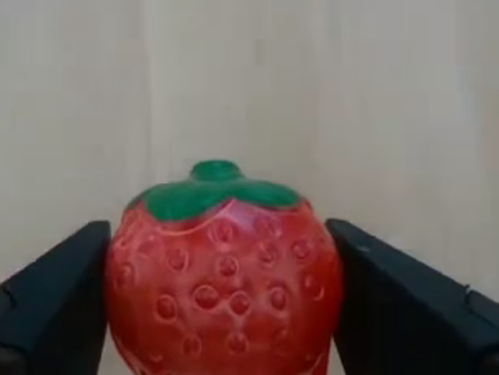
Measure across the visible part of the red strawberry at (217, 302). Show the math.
True span ≈ 4.1 cm
Endpoints: (107, 302), (341, 302)
Span in pixels = 341 - 107 = 234 px
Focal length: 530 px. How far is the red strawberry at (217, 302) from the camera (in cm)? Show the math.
Distance from the camera = focal length × true span / span in pixels = 530 × 4.1 / 234 = 9.3 cm
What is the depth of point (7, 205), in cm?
16.7
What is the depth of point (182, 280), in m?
0.089
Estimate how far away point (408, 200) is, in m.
0.154
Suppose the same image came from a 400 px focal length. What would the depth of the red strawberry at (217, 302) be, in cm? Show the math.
Distance from the camera = focal length × true span / span in pixels = 400 × 4.1 / 234 = 7.0 cm
